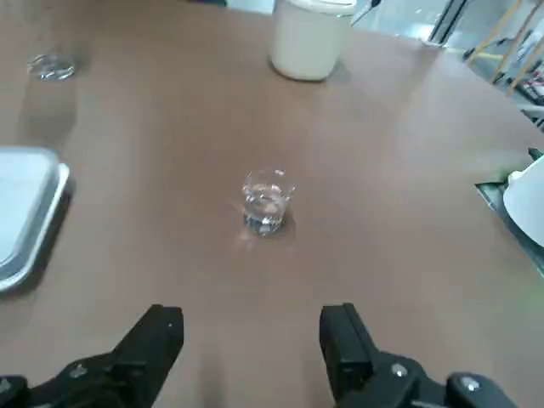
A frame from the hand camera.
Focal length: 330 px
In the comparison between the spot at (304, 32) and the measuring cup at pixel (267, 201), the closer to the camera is the measuring cup at pixel (267, 201).
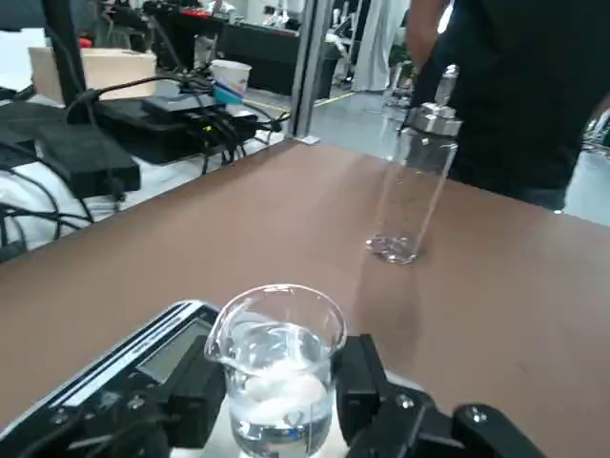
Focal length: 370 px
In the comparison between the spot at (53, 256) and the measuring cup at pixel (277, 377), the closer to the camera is the measuring cup at pixel (277, 377).
